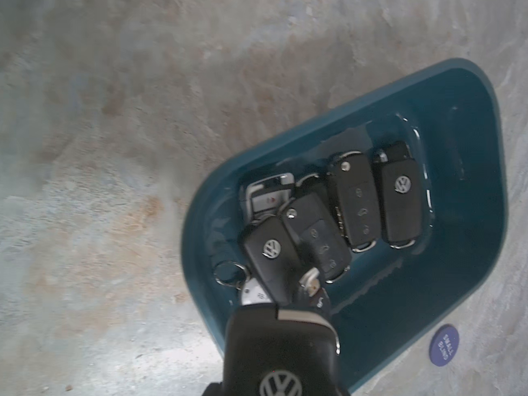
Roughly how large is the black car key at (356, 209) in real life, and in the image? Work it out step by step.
Real span ≈ 7.1 cm
Edges: (344, 154), (366, 249)
Span in the image = √((366 - 344)² + (249 - 154)²) = 98 px
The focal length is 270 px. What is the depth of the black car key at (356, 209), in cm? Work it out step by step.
Depth = focal length × real span / span in the image = 270 × 7.1 / 98 = 19.6 cm
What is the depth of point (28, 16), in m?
0.14
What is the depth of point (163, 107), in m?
0.17
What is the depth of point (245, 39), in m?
0.18
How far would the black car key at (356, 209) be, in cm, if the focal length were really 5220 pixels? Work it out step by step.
Depth = focal length × real span / span in the image = 5220 × 7.1 / 98 = 378.2 cm
